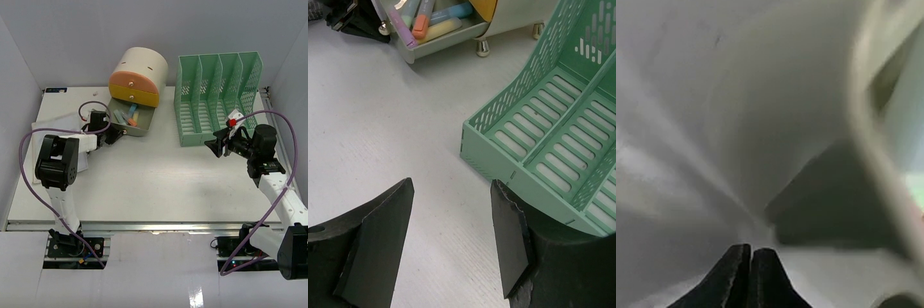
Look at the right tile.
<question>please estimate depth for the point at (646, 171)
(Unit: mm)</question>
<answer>126 mm or so.</answer>
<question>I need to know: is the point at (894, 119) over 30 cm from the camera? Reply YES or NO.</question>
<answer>NO.</answer>
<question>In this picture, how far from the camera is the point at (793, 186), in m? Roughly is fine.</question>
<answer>Roughly 0.13 m from the viewpoint.</answer>
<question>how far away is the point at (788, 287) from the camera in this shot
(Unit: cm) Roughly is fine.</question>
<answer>I'd estimate 11 cm.</answer>
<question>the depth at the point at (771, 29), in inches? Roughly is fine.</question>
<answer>It's about 5 in away.</answer>
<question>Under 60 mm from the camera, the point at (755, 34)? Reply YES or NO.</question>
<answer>NO.</answer>
